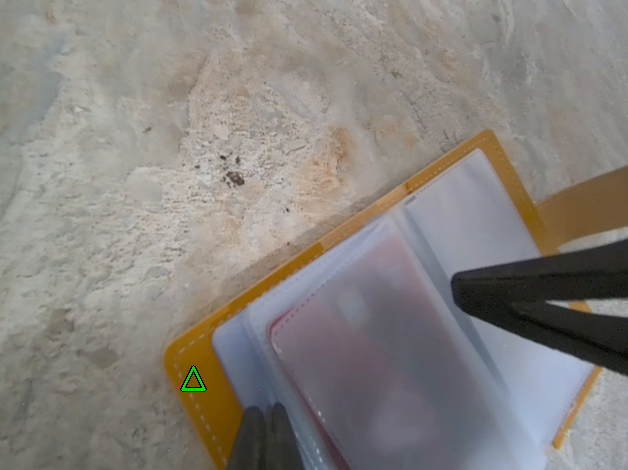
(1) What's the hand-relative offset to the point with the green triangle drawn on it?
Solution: 1.7 cm to the left, 0.8 cm up and 0.8 cm forward
